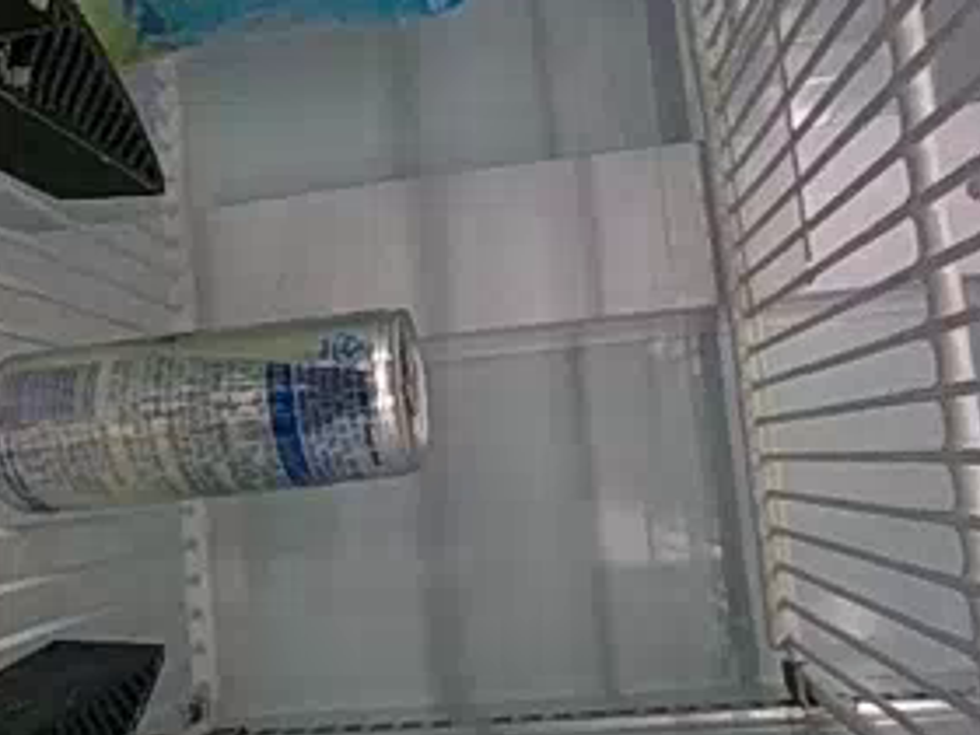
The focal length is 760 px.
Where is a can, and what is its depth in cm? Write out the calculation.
Pixel: (215, 411)
Opposite edges: (193, 335), (212, 495)
Apparent size = √((212 − 193)² + (495 − 335)²) = 161 px
True size ≈ 4.8 cm
Distance from the camera = focal length × true size ÷ apparent size = 760 × 4.8 ÷ 161 = 22.7 cm
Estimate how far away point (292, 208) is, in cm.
40.1
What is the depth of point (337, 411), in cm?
21.7
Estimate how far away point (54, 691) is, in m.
0.14
